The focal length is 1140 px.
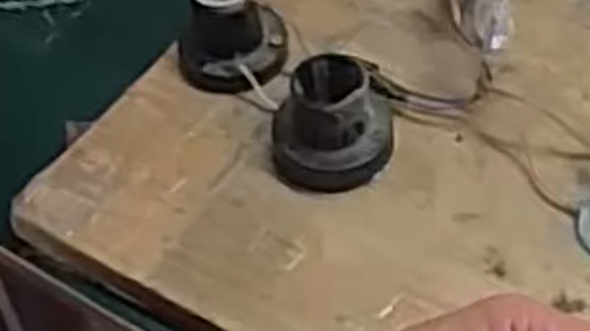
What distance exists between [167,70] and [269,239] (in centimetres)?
12.8

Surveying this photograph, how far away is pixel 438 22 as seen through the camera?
0.621 meters

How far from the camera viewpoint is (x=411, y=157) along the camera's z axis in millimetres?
562

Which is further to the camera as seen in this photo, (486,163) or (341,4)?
(341,4)

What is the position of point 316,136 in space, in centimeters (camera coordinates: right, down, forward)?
(1.0, -1.4, 55.1)

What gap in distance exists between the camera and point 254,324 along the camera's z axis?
51.4 cm

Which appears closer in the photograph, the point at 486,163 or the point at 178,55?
the point at 486,163

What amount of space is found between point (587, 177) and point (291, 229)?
14.5 cm

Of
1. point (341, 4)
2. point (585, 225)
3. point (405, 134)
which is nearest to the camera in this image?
point (585, 225)

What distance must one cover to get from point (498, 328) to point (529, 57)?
0.789 ft

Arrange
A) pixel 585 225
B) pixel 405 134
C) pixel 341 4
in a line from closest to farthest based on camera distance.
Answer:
pixel 585 225 < pixel 405 134 < pixel 341 4

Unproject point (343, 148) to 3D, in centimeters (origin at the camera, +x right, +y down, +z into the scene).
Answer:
(2.3, -0.8, 54.6)

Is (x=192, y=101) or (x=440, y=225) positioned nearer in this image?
(x=440, y=225)

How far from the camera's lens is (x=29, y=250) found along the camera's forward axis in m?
0.567

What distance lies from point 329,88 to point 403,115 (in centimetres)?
6.1

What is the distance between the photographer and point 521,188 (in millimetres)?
545

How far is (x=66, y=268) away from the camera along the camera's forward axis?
1.827ft

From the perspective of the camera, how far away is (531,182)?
547mm

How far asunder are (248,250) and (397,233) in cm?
7.1

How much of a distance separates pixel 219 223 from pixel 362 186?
71 millimetres

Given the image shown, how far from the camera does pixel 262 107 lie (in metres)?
0.595

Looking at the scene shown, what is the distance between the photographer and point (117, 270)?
1.783 ft

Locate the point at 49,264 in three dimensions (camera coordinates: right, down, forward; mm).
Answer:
(-120, 48, 562)
